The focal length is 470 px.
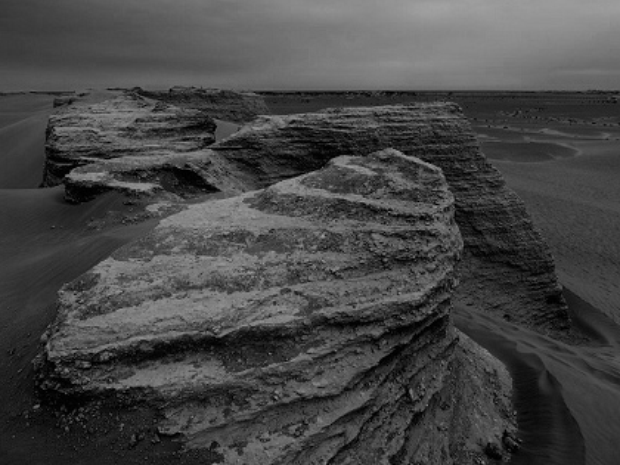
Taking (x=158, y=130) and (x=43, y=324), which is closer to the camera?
(x=43, y=324)

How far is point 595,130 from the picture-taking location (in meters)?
48.5

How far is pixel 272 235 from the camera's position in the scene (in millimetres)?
5413

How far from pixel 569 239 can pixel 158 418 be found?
15862 millimetres

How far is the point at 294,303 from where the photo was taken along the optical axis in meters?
4.57

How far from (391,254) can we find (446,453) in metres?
2.17

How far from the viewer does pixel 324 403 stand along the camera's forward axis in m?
4.23

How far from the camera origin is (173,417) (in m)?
3.93

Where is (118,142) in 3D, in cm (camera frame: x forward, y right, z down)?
(1189, -481, -226)

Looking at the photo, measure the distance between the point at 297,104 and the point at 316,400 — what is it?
7066 centimetres

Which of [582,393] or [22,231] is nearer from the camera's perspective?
[582,393]

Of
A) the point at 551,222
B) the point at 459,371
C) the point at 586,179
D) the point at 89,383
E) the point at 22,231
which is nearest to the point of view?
the point at 89,383

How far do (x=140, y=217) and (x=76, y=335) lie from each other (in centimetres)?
384

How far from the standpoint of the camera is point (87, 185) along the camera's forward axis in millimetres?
8868

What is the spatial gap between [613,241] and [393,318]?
15.0 meters

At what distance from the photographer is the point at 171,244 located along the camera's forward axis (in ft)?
17.3

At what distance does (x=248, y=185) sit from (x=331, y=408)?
6287mm

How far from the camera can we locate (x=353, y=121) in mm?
9773

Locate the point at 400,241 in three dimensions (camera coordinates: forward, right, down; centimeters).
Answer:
(539, 103, 10)

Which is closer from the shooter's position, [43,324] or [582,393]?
[43,324]

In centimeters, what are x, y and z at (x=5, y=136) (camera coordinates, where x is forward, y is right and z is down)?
(2020, -1304, -410)

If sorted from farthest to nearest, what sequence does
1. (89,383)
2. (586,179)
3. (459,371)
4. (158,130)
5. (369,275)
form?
(586,179)
(158,130)
(459,371)
(369,275)
(89,383)

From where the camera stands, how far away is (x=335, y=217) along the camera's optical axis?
567 centimetres
